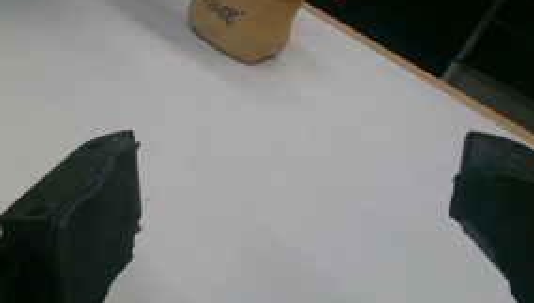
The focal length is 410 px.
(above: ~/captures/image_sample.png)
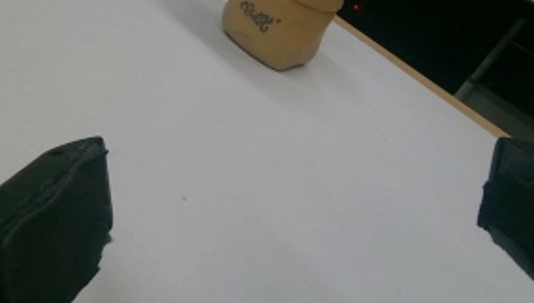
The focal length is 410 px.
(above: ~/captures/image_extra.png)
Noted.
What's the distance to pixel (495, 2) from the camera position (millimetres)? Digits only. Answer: 1046
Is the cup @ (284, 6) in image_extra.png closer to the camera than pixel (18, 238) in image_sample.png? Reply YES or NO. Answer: NO
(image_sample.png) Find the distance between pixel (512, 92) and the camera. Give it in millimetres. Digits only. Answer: 1617
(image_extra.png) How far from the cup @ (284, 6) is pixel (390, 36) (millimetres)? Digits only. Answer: 1655
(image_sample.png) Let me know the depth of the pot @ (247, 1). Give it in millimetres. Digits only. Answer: 291
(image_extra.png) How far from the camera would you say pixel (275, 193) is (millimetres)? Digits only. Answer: 221
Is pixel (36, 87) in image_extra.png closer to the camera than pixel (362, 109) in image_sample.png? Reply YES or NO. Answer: YES
